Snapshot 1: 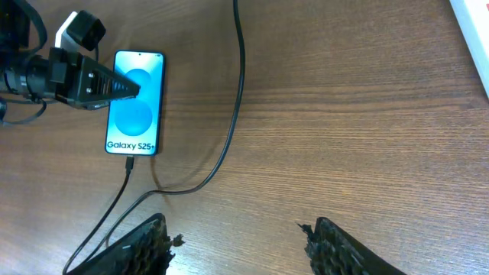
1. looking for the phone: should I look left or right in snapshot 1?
left
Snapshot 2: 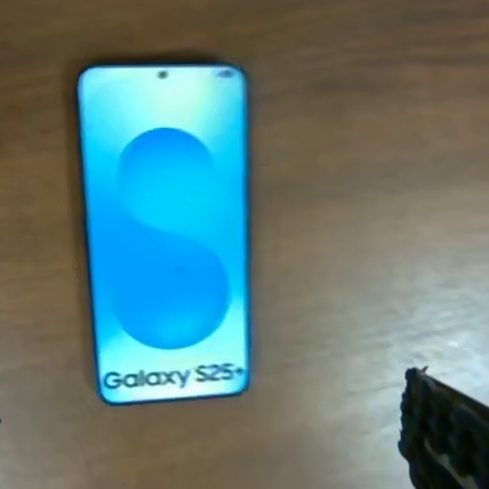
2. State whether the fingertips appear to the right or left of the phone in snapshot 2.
right
